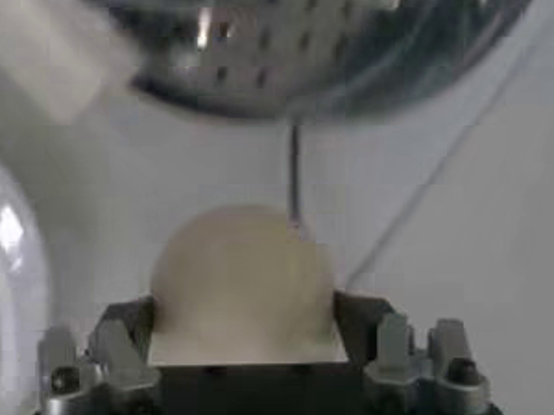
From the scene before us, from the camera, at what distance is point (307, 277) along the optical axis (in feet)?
0.791

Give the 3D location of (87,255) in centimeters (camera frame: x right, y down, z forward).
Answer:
(-14.1, 3.6, 44.6)

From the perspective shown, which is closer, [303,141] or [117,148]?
[117,148]

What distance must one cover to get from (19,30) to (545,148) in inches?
22.28

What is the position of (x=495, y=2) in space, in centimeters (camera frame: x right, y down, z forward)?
(11.1, -10.5, 31.4)

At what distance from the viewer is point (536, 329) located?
677mm

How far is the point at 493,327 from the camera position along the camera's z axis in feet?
2.119

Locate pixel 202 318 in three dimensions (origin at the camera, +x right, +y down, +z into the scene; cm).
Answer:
(-2.9, 4.2, 23.3)

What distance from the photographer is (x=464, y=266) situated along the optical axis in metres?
0.616

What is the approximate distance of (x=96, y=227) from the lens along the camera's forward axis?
17.58 inches

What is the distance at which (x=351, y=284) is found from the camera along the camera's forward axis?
0.554 m

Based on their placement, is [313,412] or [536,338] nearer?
[313,412]

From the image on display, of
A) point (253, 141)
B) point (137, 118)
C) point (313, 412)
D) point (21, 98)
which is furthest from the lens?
point (253, 141)

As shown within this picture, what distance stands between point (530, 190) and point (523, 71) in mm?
123

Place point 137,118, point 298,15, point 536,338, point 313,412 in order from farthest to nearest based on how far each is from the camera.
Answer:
point 536,338, point 137,118, point 298,15, point 313,412

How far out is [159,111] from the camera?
1.493 feet

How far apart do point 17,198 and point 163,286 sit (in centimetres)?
20.8

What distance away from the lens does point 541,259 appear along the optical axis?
66.6cm

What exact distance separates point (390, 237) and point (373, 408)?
0.421 metres

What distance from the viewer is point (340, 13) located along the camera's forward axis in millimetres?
344

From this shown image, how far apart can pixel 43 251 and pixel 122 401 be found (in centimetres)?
28.9

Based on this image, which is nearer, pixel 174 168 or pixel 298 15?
pixel 298 15

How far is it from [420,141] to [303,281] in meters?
0.366
